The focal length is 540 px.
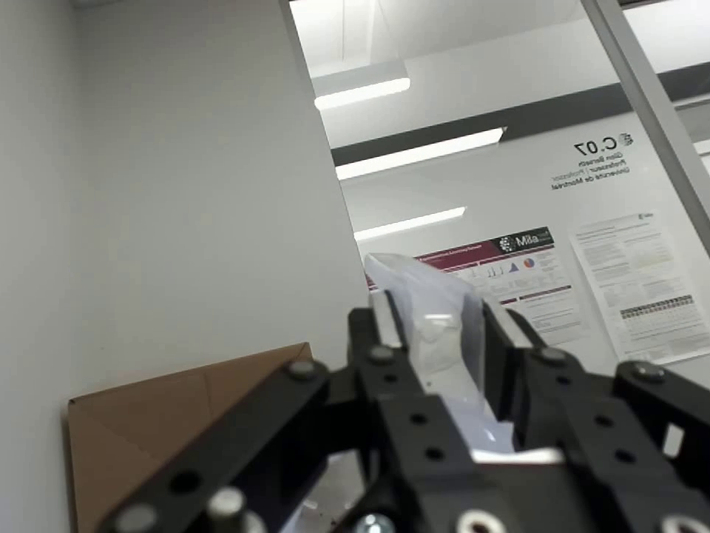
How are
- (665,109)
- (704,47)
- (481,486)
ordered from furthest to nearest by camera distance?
(704,47), (665,109), (481,486)

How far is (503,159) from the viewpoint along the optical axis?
8.197 feet

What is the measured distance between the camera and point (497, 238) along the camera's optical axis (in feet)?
7.765

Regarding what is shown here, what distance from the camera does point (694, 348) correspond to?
6.925ft

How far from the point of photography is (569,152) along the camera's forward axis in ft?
8.075

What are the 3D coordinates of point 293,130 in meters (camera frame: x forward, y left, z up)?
(1.438, 0.164, 0.362)

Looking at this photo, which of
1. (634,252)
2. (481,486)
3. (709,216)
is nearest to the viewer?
(481,486)

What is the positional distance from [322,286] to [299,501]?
1.162 meters

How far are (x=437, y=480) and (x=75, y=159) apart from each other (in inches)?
59.07

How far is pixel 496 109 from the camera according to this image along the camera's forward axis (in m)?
2.607

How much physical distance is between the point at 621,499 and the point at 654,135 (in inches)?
62.29

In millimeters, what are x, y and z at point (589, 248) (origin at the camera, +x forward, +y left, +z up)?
(2295, -966, 75)

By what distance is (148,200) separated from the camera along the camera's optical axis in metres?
1.368

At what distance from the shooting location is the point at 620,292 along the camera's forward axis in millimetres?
2214

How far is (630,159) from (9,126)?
232.1cm

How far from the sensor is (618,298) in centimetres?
220.5

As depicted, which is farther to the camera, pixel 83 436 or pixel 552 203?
pixel 552 203

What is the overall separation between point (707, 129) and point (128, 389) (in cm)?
291.8

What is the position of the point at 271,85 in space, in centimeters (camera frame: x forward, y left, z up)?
(150.0, 23.5, 50.4)

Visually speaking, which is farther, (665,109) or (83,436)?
(665,109)

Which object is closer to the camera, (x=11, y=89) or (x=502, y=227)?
(x=11, y=89)

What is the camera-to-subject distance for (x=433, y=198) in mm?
2479

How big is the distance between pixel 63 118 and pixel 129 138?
0.538 feet
